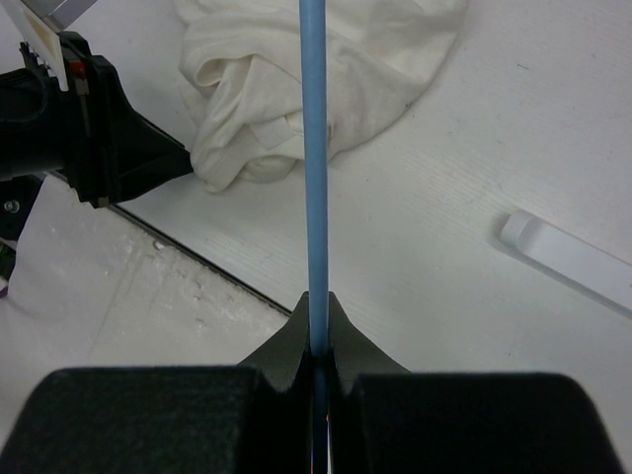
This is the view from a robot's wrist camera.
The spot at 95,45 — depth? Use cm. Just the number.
39.0
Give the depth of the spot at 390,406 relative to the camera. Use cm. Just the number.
3.2
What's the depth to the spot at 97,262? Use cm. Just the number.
38.1
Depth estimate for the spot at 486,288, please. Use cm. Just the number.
31.9
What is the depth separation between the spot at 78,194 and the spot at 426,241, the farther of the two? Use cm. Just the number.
6.3
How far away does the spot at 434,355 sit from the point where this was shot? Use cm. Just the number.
32.6
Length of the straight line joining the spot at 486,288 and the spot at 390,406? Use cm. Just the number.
31.5
